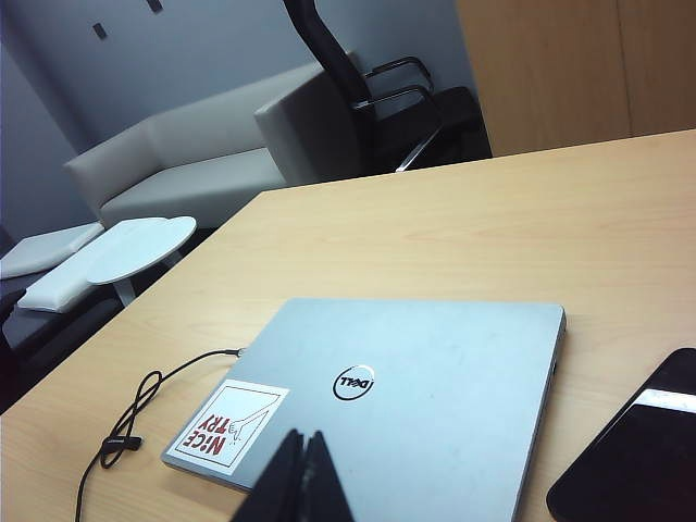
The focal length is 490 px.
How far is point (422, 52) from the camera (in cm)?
245.0
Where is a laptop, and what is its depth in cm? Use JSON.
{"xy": [424, 392], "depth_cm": 40.6}
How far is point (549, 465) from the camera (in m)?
0.34
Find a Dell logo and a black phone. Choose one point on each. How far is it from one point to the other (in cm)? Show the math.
Dell logo: pixel (353, 383), depth ≈ 44.5 cm
Black phone: pixel (634, 475), depth ≈ 30.0 cm
Gap across the image ≈ 17.1 cm
Depth gap = 44.5 − 30.0 = 14.5 cm
Straight-line distance = √(gap across the image² + depth gap²) = √(17.1² + 14.5²) = 22.4 cm
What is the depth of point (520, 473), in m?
0.32
